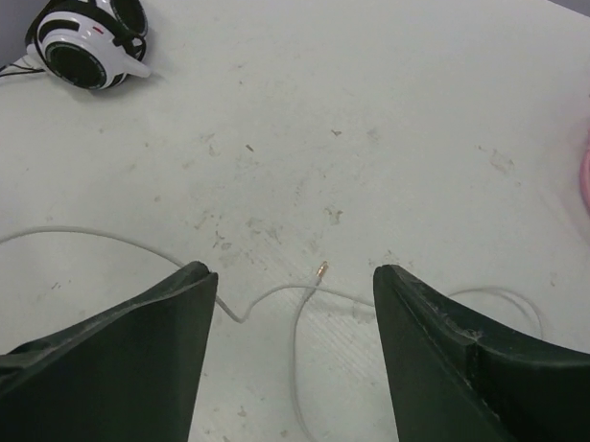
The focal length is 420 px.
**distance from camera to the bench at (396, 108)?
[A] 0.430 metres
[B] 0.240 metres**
A

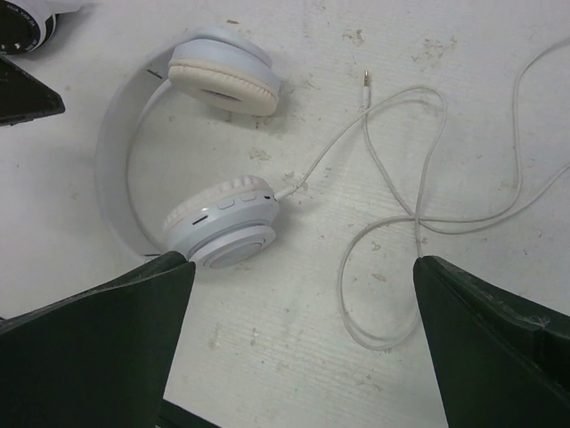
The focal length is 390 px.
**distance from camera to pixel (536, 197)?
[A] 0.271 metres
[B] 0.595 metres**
A

